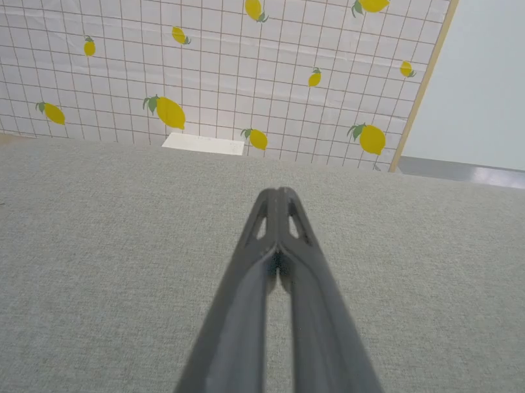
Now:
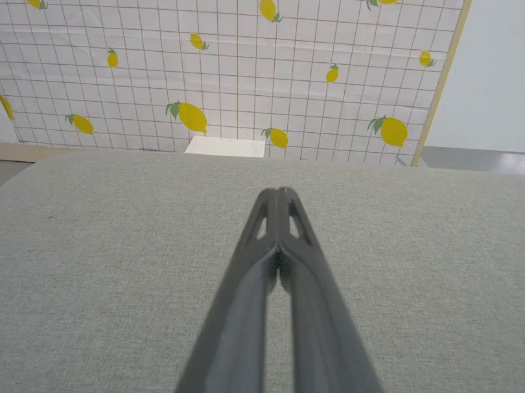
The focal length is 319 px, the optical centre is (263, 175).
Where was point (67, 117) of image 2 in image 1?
[38, 105]
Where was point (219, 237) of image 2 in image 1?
[184, 233]
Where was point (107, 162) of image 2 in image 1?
[72, 150]
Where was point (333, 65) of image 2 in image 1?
[316, 69]
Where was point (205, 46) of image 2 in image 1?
[187, 40]
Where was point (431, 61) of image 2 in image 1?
[412, 72]
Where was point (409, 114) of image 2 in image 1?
[388, 123]
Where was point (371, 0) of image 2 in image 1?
[356, 8]
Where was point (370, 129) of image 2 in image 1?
[349, 136]
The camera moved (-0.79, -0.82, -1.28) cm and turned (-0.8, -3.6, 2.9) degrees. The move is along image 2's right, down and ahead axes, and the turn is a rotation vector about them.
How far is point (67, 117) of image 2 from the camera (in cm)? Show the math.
Match in image 1: (38, 105)
Lens distortion: small
Without the rotation = (38, 105) rotated by (0.8, 3.6, -2.9) degrees = (63, 114)
Parallax in x = 63 − 67 = -4 px, too small to triangulate
Depth ≈ 97.3 cm
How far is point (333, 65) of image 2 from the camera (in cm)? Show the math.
Match in image 1: (316, 69)
Lens distortion: small
Without the rotation = (316, 69) rotated by (0.8, 3.6, -2.9) degrees = (331, 60)
Parallax in y = 60 − 65 = -5 px, too small to triangulate
Depth ≈ 84.9 cm
